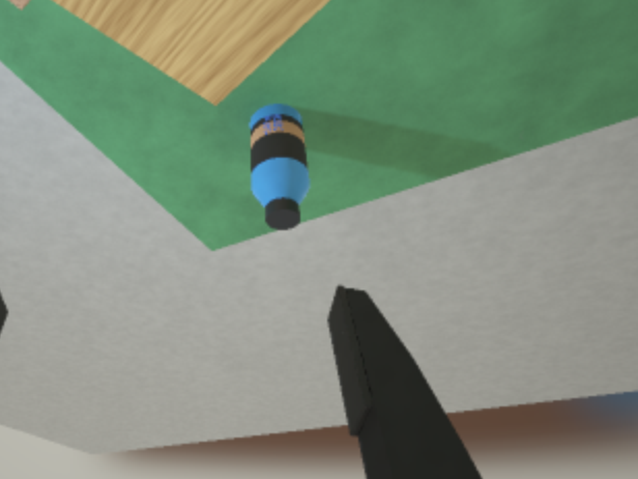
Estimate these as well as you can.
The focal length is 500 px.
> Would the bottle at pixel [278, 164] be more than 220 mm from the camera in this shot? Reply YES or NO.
YES.
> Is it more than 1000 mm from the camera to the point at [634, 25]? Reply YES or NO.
NO.
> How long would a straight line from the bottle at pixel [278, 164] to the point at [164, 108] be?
135 mm.
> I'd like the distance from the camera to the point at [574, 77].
505 mm.
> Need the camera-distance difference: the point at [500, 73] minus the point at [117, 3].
123 mm.
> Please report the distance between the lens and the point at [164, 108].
464 mm.
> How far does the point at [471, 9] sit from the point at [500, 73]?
80 mm.
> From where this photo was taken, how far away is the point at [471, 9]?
427 mm.
